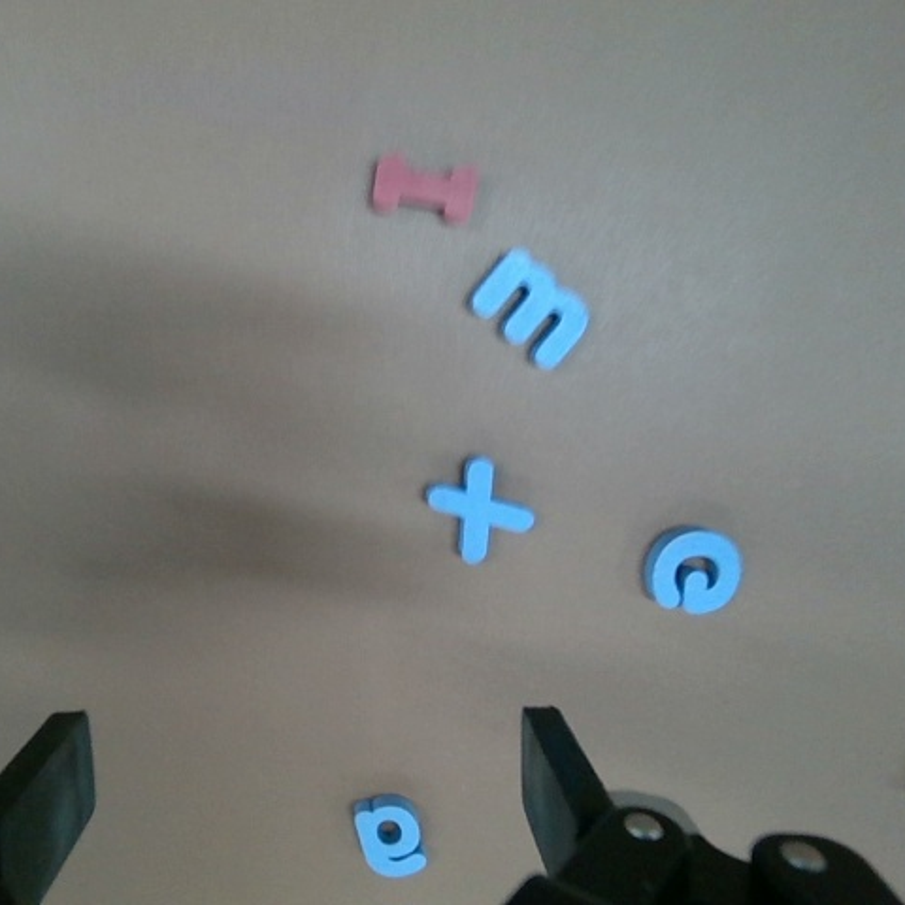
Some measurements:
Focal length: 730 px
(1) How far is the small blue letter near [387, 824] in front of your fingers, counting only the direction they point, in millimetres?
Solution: 115 millimetres.
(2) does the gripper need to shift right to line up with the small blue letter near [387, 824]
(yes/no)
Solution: Yes.
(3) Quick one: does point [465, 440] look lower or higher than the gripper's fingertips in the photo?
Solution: Higher.
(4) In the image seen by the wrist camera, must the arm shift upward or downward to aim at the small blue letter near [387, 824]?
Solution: Down.
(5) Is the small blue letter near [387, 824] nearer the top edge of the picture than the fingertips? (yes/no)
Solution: No.
